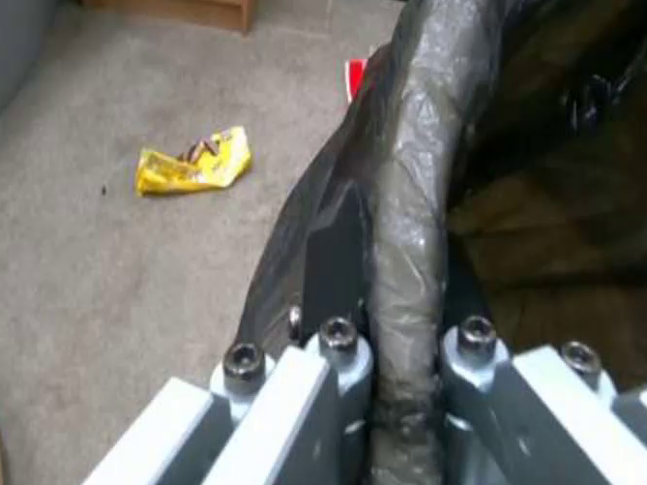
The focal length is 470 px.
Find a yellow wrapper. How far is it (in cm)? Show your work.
Position in the image: (164, 174)
Endpoints: (136, 179), (249, 152)
Apparent size = sqrt((249 - 136)**2 + (179 - 152)**2) = 116 px
Real size ~ 18.3 cm
Distance = focal length * real size / apparent size = 470 * 18.3 / 116 = 74.1 cm
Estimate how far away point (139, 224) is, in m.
0.711
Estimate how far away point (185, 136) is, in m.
0.849
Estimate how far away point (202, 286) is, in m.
0.658
